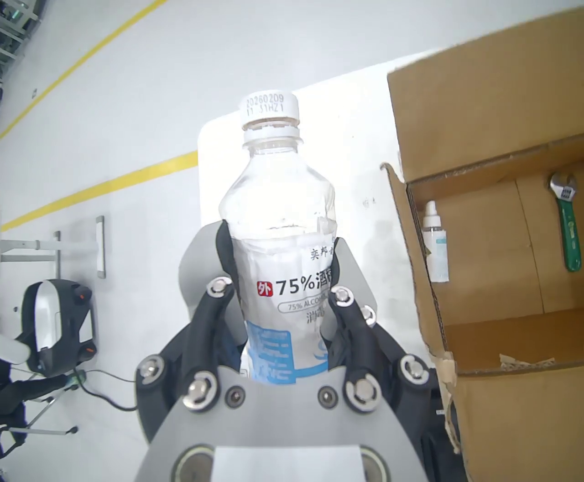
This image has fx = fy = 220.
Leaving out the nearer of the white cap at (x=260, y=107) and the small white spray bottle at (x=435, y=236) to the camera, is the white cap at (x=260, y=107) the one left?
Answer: no
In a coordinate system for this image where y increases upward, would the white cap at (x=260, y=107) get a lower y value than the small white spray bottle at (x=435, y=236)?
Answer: no
